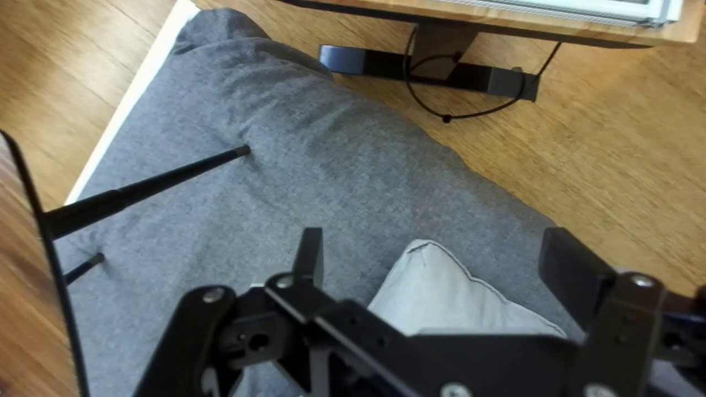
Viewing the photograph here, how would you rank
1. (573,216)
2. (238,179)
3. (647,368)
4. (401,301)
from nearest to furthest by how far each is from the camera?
1. (647,368)
2. (401,301)
3. (238,179)
4. (573,216)

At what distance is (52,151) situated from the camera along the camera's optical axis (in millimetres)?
1433

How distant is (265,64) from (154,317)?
612mm

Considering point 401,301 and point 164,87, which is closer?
point 401,301

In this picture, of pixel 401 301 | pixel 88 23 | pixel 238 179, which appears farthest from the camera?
pixel 88 23

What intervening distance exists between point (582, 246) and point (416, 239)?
2.143ft

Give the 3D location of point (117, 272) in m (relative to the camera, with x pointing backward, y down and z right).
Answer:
(-0.895, 0.157, -0.528)

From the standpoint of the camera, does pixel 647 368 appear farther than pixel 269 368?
No

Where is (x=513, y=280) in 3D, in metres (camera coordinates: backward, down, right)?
(-0.793, 0.156, 0.308)

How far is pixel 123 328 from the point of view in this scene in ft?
2.986

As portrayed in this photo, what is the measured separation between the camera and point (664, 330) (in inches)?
4.47

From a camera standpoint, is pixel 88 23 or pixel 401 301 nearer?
pixel 401 301

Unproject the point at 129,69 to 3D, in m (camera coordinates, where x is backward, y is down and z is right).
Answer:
(-1.366, -0.444, -0.764)

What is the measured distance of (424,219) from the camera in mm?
795

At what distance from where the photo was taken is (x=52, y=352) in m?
0.382

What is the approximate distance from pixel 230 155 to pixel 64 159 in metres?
1.047

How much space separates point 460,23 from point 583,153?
2.769 ft

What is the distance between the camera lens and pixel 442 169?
0.834 meters

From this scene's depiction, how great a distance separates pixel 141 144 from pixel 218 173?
17.9cm

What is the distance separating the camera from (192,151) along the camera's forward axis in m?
0.846

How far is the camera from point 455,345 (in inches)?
3.71

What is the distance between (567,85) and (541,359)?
1298 millimetres

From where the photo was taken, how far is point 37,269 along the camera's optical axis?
0.370 metres
